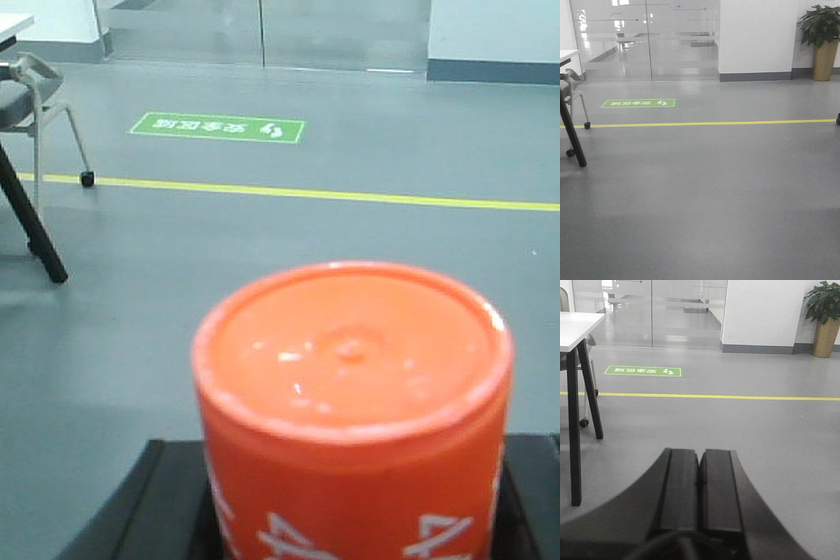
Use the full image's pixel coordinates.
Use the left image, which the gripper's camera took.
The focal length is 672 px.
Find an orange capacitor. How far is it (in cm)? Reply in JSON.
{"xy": [351, 445], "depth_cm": 7.4}
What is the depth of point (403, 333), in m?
0.09
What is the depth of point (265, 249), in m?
2.19
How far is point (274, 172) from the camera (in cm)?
269.5
